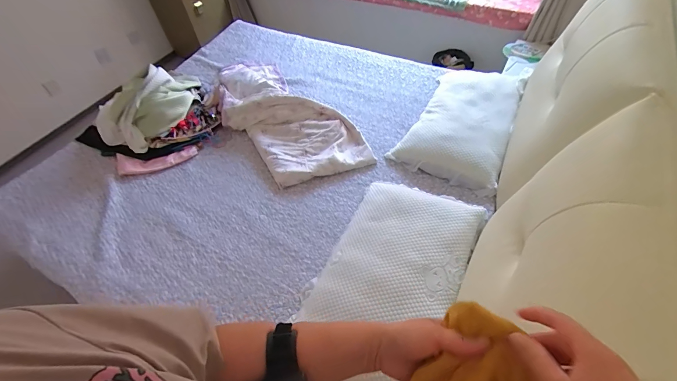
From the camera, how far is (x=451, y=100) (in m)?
1.452

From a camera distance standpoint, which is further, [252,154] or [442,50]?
[442,50]

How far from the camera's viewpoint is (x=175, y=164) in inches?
57.11

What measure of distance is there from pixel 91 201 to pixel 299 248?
3.023ft

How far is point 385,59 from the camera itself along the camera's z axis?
180.4 centimetres

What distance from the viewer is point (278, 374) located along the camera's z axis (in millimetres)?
375

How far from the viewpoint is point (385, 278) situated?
96.9cm

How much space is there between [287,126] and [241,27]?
997 mm

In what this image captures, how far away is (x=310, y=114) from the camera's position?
1.479 metres

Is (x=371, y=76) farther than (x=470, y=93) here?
Yes

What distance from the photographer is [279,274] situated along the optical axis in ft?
3.692

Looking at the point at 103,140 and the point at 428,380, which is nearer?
the point at 428,380

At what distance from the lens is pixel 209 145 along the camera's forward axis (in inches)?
59.40

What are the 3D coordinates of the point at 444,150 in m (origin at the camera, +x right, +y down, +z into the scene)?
(0.418, -0.160, 1.299)

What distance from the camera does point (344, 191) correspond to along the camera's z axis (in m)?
1.332

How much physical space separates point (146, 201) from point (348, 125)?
2.994 ft

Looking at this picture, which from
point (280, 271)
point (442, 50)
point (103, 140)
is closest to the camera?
point (280, 271)

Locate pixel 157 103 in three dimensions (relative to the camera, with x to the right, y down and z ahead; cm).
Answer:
(-80.0, -38.4, 145.0)

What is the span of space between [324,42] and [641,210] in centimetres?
181.0

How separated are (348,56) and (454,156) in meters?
0.938

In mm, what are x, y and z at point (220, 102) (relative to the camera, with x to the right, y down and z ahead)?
(-562, -418, 1558)

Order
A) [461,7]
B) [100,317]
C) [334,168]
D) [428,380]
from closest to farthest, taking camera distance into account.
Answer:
[100,317]
[428,380]
[334,168]
[461,7]

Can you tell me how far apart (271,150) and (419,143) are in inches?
24.64
